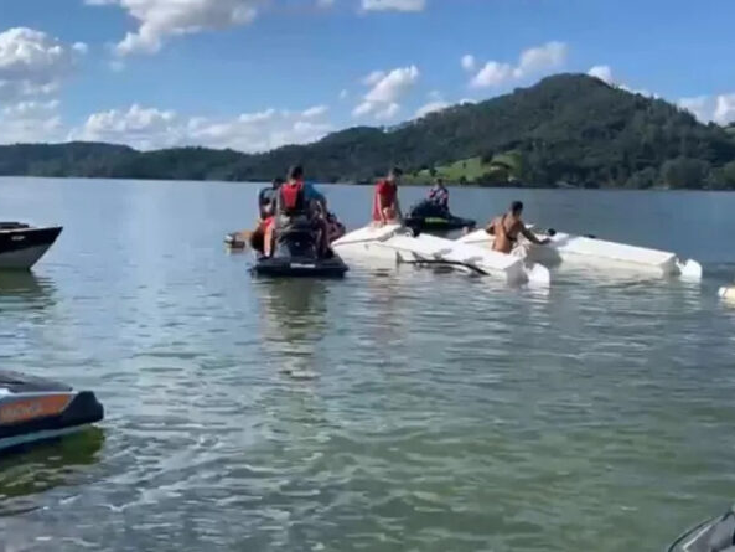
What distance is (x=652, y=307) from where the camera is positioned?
61.6 feet

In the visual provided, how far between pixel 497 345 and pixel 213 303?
222 inches

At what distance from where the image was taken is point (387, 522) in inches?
291

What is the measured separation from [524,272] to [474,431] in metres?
13.3

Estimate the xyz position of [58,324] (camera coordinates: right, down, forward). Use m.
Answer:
(-3.96, 0.62, 15.71)

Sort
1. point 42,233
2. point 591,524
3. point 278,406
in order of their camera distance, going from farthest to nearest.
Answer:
1. point 42,233
2. point 278,406
3. point 591,524

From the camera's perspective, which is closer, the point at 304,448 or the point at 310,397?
the point at 304,448

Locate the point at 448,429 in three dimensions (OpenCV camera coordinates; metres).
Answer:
(0.64, 1.22, 9.73)

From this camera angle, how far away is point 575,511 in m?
7.61

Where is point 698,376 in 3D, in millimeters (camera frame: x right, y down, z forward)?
(3350, 1016, 12374)

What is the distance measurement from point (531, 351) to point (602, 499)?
20.1 feet

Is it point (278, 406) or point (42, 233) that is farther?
point (42, 233)

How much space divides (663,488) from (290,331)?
7719 mm

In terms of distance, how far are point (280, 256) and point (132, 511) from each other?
14271mm

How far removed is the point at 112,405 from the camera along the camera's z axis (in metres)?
10.5

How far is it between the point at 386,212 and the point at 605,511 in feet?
77.0

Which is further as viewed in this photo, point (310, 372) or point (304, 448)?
point (310, 372)

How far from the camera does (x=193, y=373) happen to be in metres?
12.1

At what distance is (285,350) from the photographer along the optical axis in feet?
45.1

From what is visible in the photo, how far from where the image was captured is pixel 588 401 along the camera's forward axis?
11.0 metres

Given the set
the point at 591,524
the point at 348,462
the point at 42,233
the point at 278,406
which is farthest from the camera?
the point at 42,233

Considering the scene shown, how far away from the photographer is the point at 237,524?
24.0ft

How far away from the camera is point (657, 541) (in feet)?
23.2
